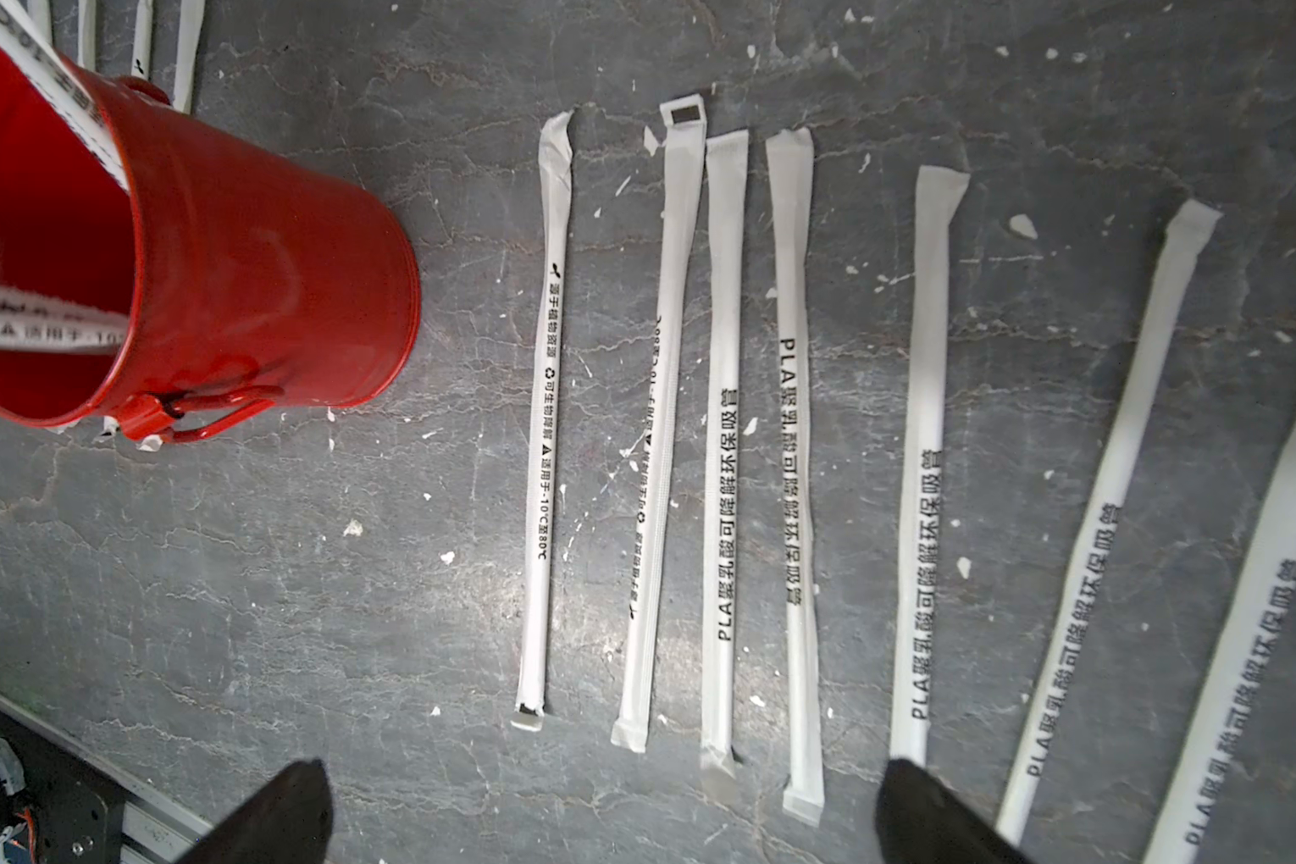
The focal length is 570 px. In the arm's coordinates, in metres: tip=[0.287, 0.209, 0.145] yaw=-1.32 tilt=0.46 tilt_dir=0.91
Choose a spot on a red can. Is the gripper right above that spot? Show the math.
Red can: pixel (254, 263)
Spot straight below the gripper: (712, 569)
Error right in the image ≈ -0.129 m
Error up in the image ≈ 0.097 m
Image right, in the arm's axes = (cos(yaw), sin(yaw)) = (cos(-1.32), sin(-1.32)) = (0.248, -0.969)
Image up, in the arm's axes = (-sin(yaw), cos(yaw)) = (0.969, 0.248)
Move = error right × image right + error up × image up = -0.129 × (0.248, -0.969) + 0.097 × (0.969, 0.248) = (0.062, 0.149) m
Target = tip + move = (0.287, 0.209) + (0.062, 0.149) = (0.349, 0.358) m
Length of the move = √(0.062² + 0.149²) = 0.161 m
Lined up (within 0.02 m)? 0.161 ≥ 0.02, so no
